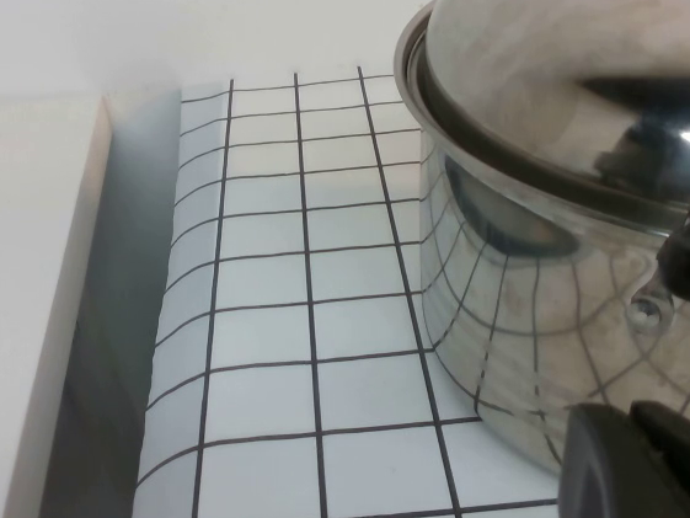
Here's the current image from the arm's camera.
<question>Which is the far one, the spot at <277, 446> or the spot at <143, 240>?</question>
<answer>the spot at <143, 240></answer>
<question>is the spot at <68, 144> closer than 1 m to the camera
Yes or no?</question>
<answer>yes</answer>
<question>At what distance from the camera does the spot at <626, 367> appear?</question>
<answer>around 0.232 m</answer>
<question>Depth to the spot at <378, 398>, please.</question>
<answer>around 0.327 m</answer>
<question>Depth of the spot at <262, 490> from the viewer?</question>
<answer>around 0.294 m</answer>
